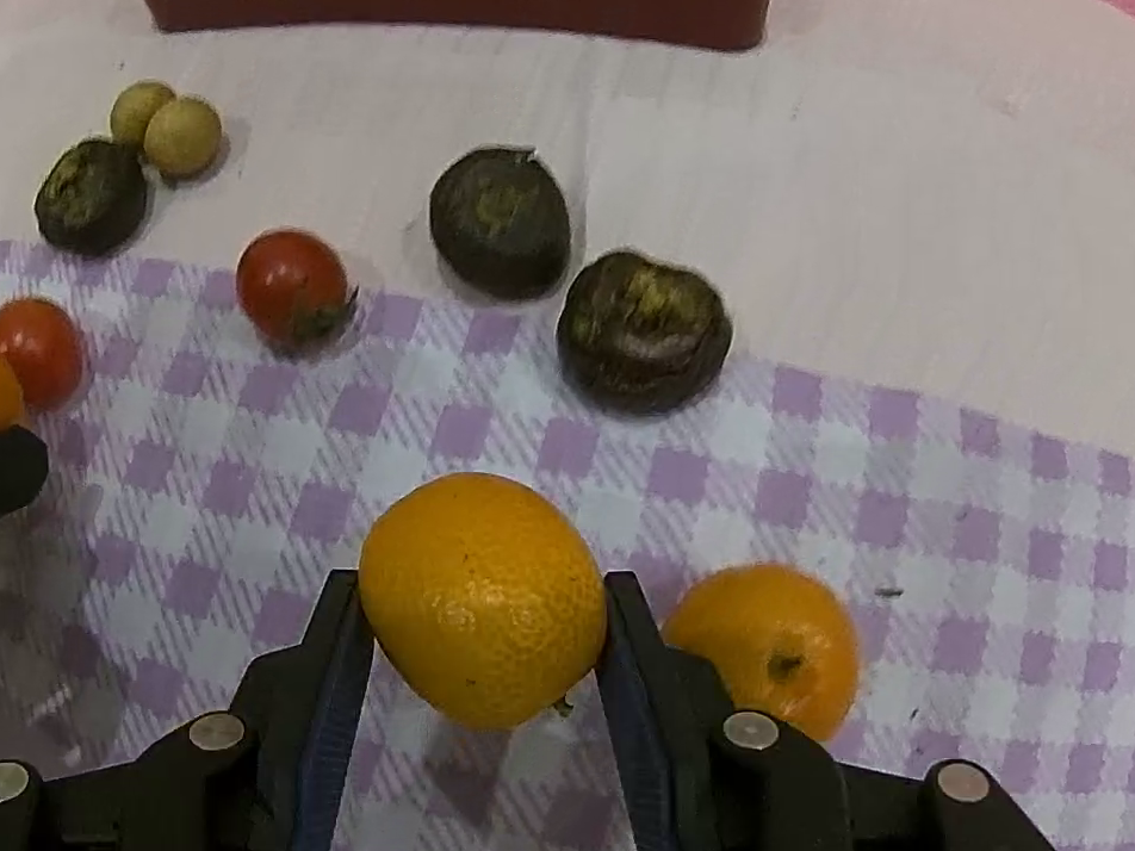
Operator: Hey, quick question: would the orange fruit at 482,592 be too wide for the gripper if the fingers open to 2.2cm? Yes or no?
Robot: yes
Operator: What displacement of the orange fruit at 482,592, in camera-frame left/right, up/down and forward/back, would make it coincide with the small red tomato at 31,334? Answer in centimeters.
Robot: left: 12.0cm, up: 4.4cm and forward: 7.5cm
